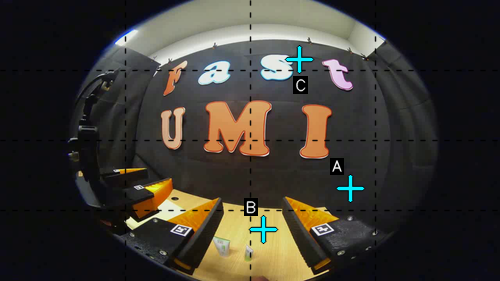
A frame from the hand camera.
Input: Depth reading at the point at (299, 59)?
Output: 538 mm, roughly.
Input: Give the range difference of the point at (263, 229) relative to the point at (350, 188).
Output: Approximately -79 mm.
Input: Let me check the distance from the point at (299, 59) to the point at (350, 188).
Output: They're about 931 mm apart.
